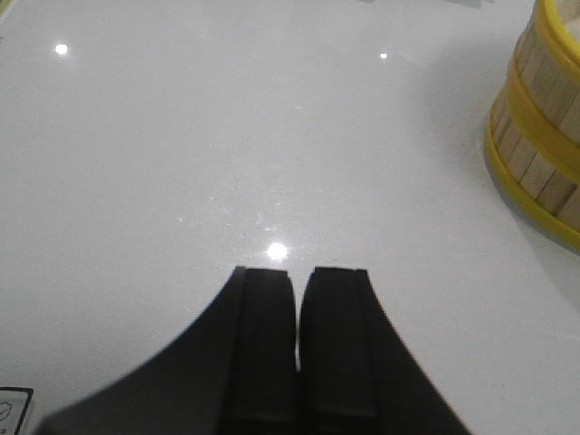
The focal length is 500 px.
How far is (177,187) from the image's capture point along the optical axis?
1.300 feet

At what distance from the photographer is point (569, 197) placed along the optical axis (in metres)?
0.340

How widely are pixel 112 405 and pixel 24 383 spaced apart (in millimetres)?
286

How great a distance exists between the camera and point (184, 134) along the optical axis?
0.430m

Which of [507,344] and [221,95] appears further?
[221,95]

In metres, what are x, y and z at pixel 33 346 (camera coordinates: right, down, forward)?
(-0.161, 0.080, 0.322)

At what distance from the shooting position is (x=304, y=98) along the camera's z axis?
459mm

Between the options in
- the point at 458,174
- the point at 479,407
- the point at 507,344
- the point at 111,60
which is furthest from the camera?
the point at 111,60

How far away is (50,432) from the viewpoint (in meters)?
0.062

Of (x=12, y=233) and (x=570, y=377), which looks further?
(x=12, y=233)

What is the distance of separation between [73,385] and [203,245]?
119mm

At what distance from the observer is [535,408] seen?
30.0cm

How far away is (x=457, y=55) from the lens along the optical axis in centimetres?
49.7

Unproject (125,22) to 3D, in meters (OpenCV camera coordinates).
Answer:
(-0.175, -0.207, 0.527)

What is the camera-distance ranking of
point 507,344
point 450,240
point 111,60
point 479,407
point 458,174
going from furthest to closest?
point 111,60 > point 458,174 > point 450,240 > point 507,344 > point 479,407

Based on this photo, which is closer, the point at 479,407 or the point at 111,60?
the point at 479,407

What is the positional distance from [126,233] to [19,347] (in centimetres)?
9.8

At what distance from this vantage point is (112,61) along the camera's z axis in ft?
1.603

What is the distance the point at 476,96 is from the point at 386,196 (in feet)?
0.509

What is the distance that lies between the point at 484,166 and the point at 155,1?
39.4 cm

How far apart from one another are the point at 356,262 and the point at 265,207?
0.269 feet

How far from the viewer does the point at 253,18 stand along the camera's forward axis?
21.00 inches

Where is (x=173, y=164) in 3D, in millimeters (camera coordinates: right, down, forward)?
(-96, -44, 410)
